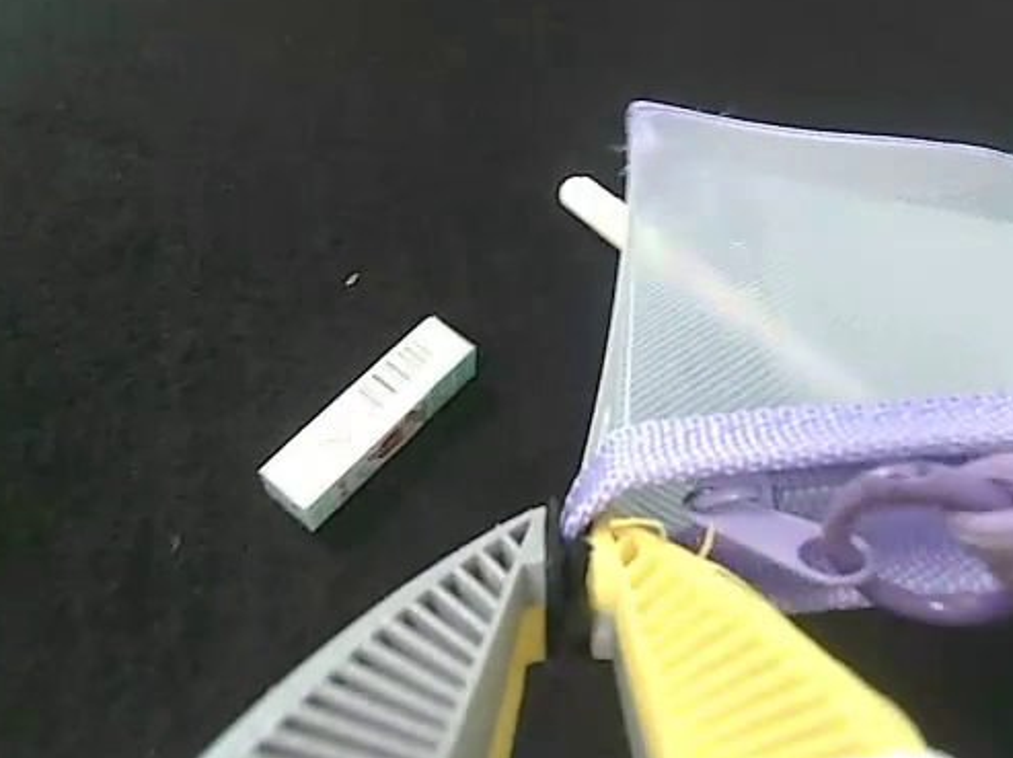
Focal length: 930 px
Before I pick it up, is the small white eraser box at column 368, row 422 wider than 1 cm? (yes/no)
Yes.
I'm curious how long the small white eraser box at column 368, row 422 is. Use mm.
Roughly 59 mm.
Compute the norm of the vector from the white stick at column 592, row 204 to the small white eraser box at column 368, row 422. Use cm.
Roughly 9.9 cm.
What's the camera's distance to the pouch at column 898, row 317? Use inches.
Roughly 9.9 in.
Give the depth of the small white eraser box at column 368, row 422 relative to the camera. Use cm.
Roughly 22.6 cm.
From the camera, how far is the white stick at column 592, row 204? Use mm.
Roughly 284 mm.
